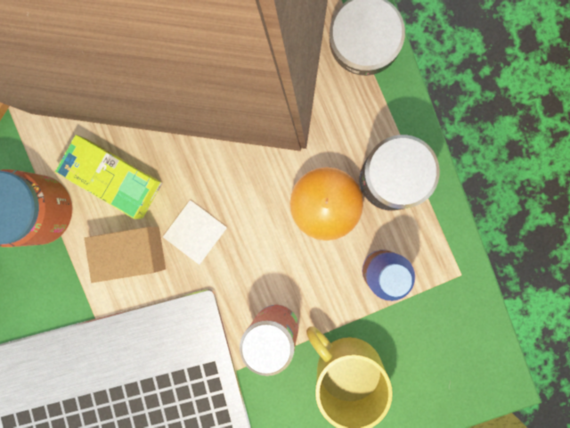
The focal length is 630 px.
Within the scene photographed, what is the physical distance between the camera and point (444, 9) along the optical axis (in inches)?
62.98

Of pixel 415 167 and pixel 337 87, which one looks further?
pixel 337 87

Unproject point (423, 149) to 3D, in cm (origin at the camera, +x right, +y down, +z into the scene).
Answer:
(13.8, -6.4, 62.6)

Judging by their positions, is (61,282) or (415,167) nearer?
(415,167)

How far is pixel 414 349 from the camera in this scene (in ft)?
2.40

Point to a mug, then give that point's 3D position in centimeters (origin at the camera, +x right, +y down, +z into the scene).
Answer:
[350, 382], at (7.6, 19.5, 73.2)

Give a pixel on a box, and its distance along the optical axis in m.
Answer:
(125, 254), 0.700 m

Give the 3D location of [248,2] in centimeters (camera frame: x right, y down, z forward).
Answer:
(-1.4, -8.3, 24.8)

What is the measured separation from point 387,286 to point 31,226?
374mm

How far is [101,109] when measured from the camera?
62.7 cm

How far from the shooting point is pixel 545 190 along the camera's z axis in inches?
62.06

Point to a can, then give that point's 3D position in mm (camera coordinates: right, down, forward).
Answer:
(366, 36), at (91, -199, 707)

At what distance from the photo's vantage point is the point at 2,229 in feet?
2.17

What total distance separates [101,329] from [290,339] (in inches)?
10.12

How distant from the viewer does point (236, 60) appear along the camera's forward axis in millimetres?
345

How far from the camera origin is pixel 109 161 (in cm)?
72.1

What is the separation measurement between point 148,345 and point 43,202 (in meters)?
0.20

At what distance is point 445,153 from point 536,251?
96.5cm

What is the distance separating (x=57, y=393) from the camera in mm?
744
